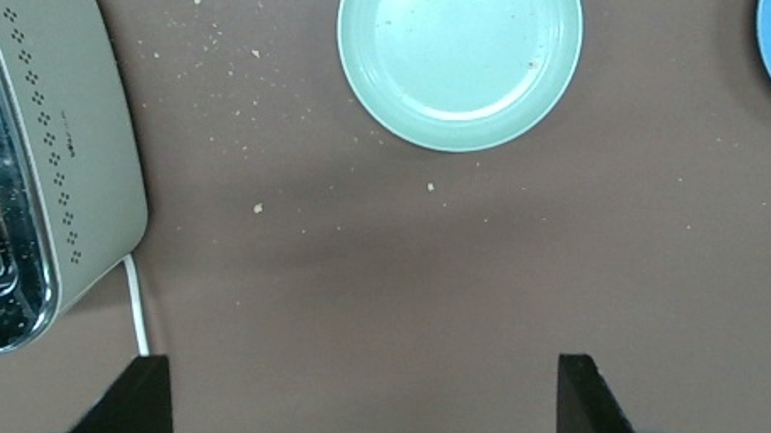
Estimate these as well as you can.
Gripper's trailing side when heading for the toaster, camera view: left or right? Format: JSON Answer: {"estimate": "right"}
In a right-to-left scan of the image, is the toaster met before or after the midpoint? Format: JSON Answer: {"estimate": "after"}
